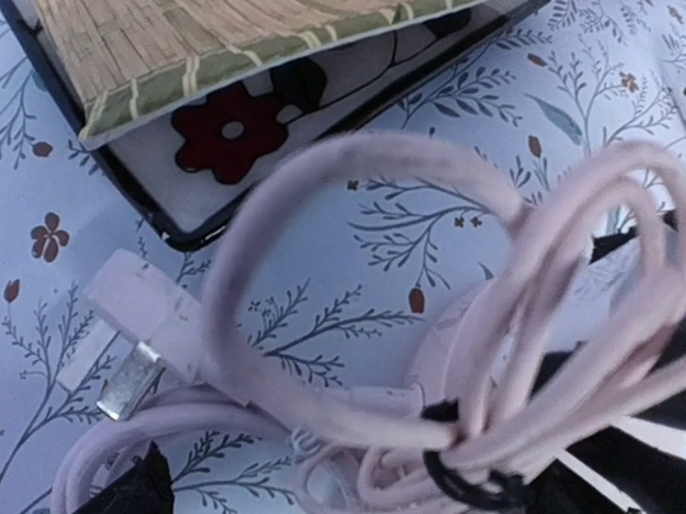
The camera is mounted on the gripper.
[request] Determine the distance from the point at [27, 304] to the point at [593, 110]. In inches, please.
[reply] 9.9 inches.
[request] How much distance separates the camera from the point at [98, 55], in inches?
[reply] 4.3 inches.
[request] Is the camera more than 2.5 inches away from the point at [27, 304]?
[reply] Yes.
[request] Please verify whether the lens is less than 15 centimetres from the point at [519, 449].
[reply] Yes.
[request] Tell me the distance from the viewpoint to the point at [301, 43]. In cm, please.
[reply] 10.7 centimetres.
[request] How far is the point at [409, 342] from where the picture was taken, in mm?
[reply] 138 millimetres.
